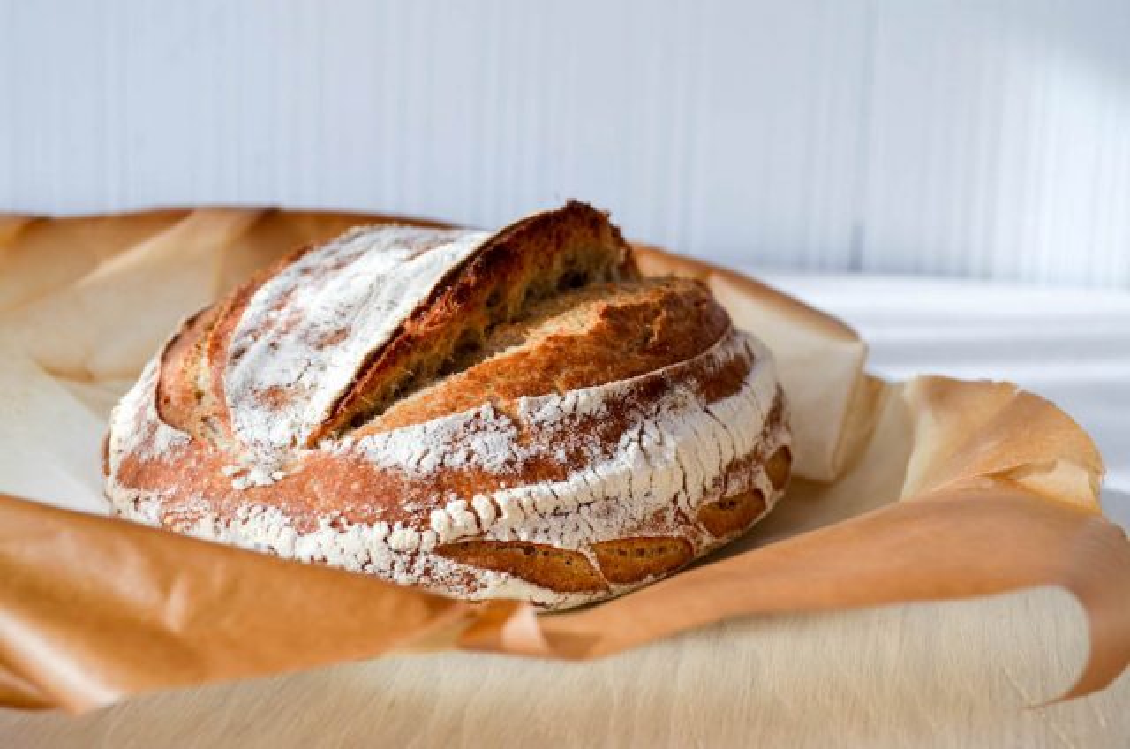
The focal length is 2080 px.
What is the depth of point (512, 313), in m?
0.738
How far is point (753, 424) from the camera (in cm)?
74.6
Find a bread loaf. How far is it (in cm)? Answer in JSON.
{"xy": [459, 414], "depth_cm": 67.8}
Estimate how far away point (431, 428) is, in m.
0.675
